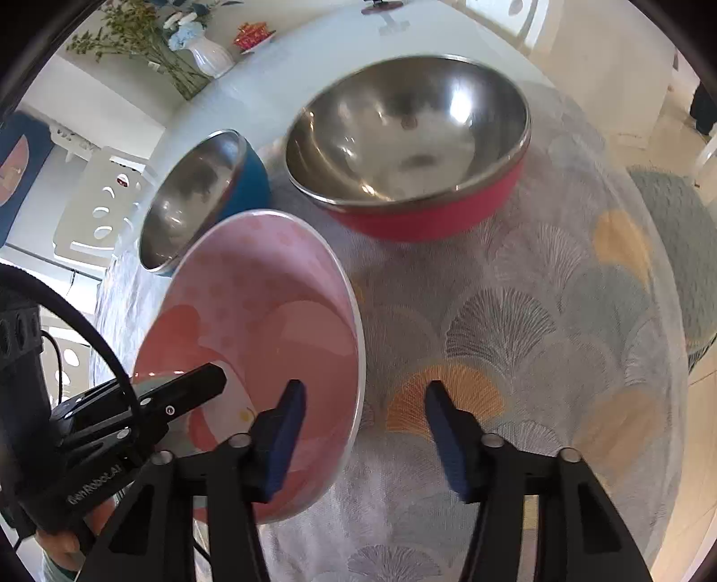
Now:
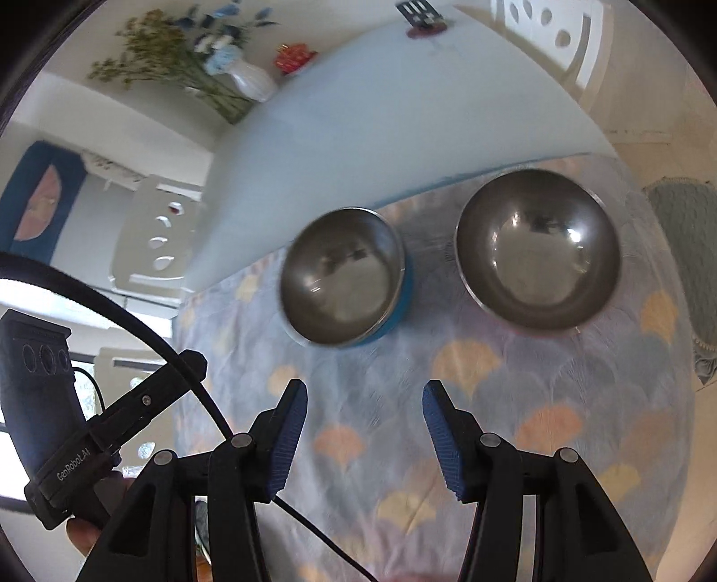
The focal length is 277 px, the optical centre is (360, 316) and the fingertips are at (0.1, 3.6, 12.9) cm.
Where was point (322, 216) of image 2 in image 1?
[192, 147]
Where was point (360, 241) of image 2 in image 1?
[219, 166]
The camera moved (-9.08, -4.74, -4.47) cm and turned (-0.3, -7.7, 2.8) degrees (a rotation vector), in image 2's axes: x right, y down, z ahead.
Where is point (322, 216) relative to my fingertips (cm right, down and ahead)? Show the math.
Match in image 1: (192, 147)
Lens distortion: too large to triangulate
Estimated depth ≈ 23.0 cm
Right of the camera ≈ -3.3 cm
Down from the camera ≈ -8.9 cm
From the fingertips = (right, down, depth) − fingertips = (-3.3, -8.9, 23.0) − (0.1, 3.6, 12.9) = (-3.4, -12.5, 10.1) cm
Between the fingers? no
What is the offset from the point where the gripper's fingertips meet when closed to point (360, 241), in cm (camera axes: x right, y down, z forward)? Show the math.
Match in image 1: (219, 166)
Lens distortion: too large to triangulate
Estimated depth ≈ 23.2 cm
Right of the camera ≈ 0.0 cm
Down from the camera ≈ -6.5 cm
From the fingertips = (right, down, depth) − fingertips = (0.0, -6.5, 23.2) − (0.1, 3.6, 12.9) = (-0.1, -10.1, 10.3) cm
Between the fingers? no
